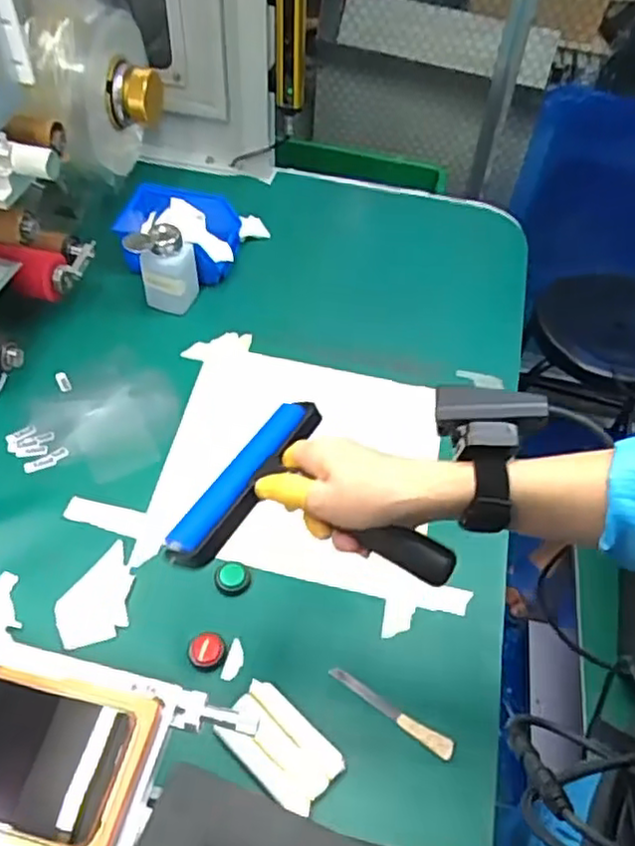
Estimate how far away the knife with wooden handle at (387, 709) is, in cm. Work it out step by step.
Edge pixels: (332, 669), (453, 756)
Physical span ~ 12.0 cm
Span in the image = sqrt((453 - 332)**2 + (756 - 669)**2) = 149 px
Focal length ~ 680 px
Depth = focal length * physical span / span in the image = 680 * 12.0 / 149 = 54.8 cm
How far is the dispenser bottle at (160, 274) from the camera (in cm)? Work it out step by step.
Edge pixels: (151, 226), (187, 312)
Physical span ~ 10.9 cm
Span in the image = sqrt((187 - 151)**2 + (312 - 226)**2) = 93 px
Depth = focal length * physical span / span in the image = 680 * 10.9 / 93 = 79.7 cm
